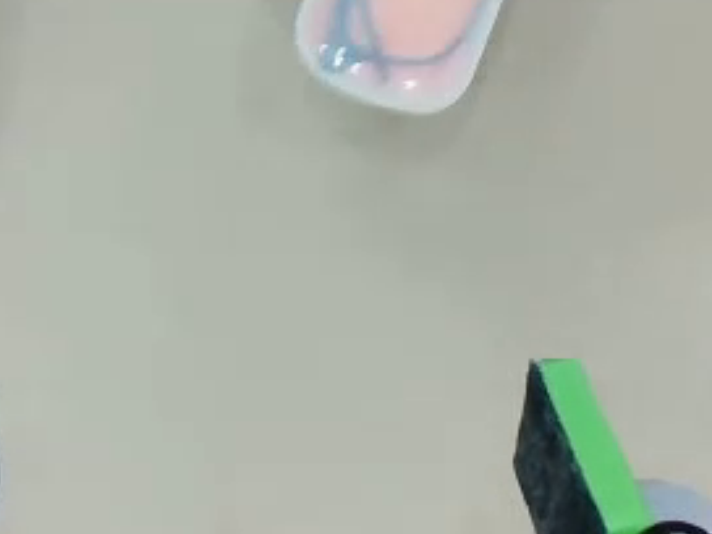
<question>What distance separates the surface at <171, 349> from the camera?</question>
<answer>34.7 centimetres</answer>
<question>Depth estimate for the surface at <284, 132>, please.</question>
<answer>32.3 centimetres</answer>
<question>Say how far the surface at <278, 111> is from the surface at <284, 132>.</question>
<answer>0.8 centimetres</answer>
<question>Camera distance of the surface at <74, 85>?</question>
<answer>31.5 centimetres</answer>
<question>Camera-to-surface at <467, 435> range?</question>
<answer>36.4 centimetres</answer>
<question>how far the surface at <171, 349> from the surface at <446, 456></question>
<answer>11.4 centimetres</answer>
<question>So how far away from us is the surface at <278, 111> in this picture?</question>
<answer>32.1 centimetres</answer>
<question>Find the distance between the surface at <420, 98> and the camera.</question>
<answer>32.2 centimetres</answer>
